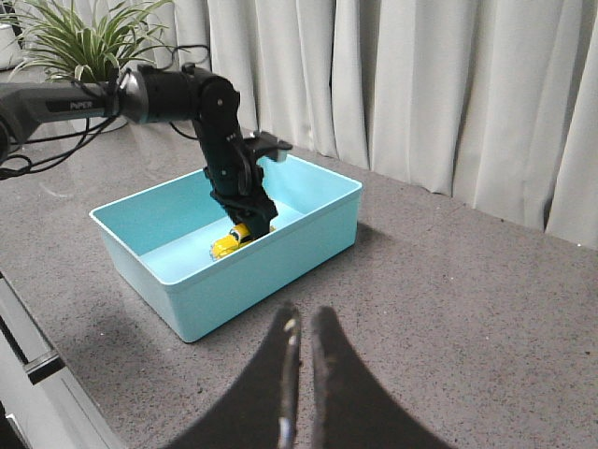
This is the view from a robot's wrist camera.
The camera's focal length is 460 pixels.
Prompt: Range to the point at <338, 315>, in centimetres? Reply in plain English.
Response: It's roughly 57.7 cm from the lens.

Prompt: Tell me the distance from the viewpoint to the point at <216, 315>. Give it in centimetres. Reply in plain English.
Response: I'd say 55.7 cm.

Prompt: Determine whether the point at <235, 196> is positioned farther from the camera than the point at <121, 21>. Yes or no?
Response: No.

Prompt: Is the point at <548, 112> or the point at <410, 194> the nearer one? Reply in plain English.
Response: It looks like the point at <548, 112> is nearer.

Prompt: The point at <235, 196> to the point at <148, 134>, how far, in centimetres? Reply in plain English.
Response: Roughly 69.3 cm in a straight line.

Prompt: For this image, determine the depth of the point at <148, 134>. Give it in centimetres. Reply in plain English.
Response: The depth is 119.4 cm.

